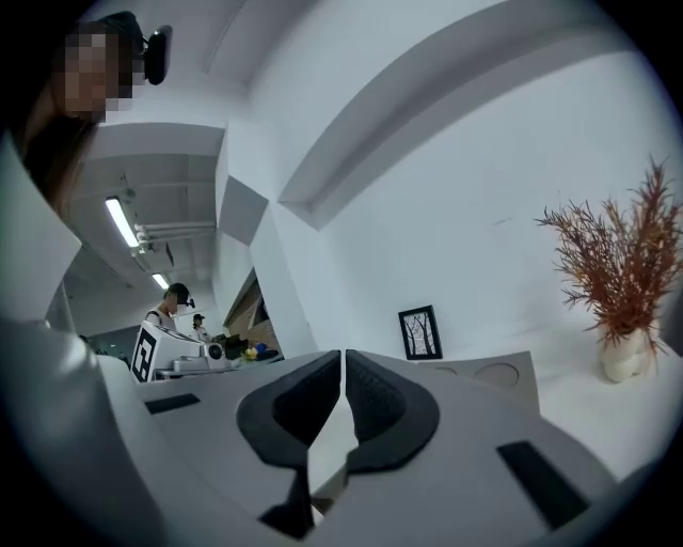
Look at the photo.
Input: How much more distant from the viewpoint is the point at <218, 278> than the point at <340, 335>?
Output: Approx. 192.4 centimetres.
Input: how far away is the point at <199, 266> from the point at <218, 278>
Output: Approx. 155.6 centimetres.
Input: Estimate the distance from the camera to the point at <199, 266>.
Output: Approx. 326.1 centimetres.
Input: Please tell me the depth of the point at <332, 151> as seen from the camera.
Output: Approx. 48.1 centimetres.
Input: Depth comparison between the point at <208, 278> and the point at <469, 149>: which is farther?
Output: The point at <208, 278>.
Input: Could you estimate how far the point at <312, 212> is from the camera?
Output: Approx. 72.2 centimetres.
